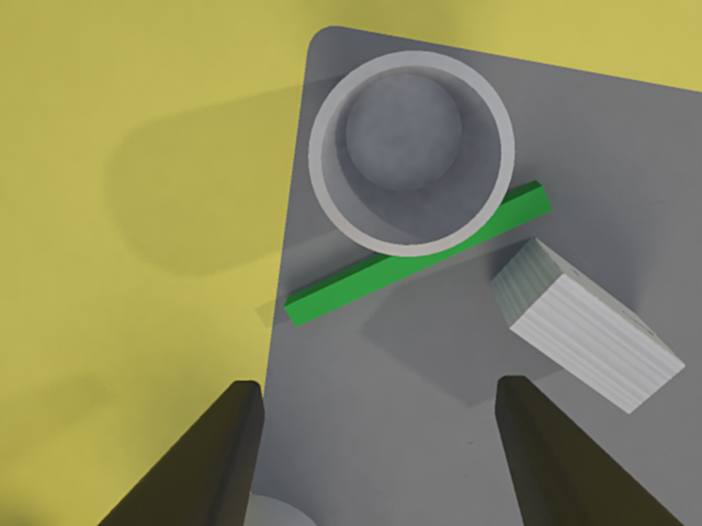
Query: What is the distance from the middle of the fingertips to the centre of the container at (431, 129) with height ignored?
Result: approx. 5.4 centimeters
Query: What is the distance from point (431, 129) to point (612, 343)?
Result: approx. 10.6 centimeters
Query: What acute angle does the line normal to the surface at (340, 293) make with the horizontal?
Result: approx. 90°
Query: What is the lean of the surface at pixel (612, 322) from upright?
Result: approx. 90°
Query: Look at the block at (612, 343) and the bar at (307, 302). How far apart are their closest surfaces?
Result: approx. 1.1 centimeters
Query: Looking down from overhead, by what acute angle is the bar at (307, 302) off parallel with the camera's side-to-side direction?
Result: approx. 28°
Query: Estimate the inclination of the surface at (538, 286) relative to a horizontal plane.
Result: approx. 90°
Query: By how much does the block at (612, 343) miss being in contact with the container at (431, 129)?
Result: approx. 4.0 centimeters
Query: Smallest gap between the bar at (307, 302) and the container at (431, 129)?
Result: approx. 1.4 centimeters
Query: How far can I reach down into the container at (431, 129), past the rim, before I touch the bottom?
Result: approx. 5.5 centimeters
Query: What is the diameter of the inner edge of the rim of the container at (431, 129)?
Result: approx. 5.4 centimeters
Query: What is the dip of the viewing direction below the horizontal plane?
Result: approx. 68°
